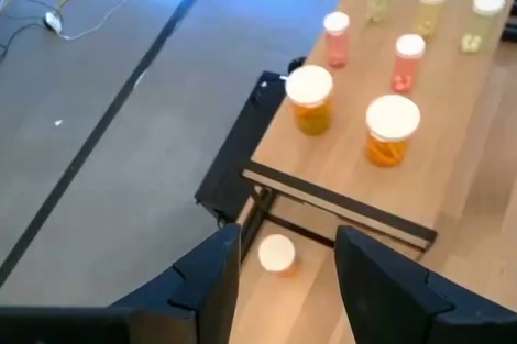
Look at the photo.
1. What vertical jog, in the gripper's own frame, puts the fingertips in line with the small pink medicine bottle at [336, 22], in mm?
up by 86 mm
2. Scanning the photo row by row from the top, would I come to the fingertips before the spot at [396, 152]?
nope
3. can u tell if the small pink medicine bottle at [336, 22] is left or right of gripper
right
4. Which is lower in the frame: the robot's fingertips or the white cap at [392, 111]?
the robot's fingertips
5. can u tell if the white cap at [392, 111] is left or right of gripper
right
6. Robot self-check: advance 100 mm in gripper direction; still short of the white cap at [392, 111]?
yep
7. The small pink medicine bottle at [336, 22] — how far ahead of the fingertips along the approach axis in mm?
333 mm
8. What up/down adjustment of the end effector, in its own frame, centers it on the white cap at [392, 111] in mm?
up by 4 mm
